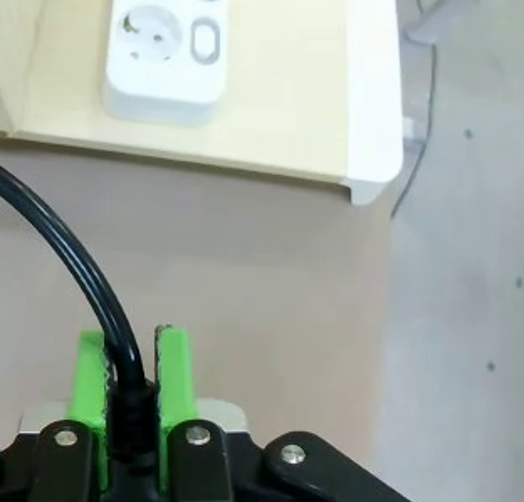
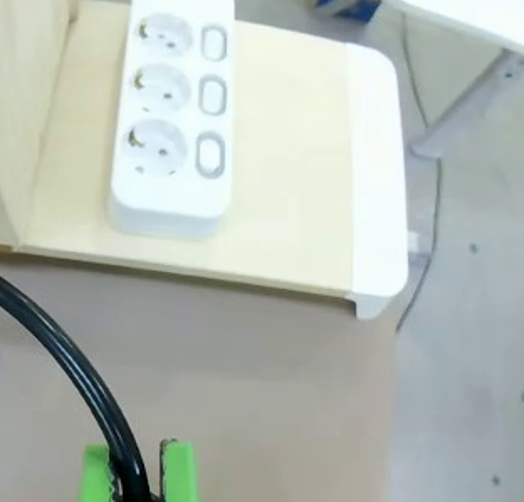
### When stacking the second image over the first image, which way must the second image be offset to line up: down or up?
up

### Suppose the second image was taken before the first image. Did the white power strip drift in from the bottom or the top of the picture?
the bottom

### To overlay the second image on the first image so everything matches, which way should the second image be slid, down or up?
up

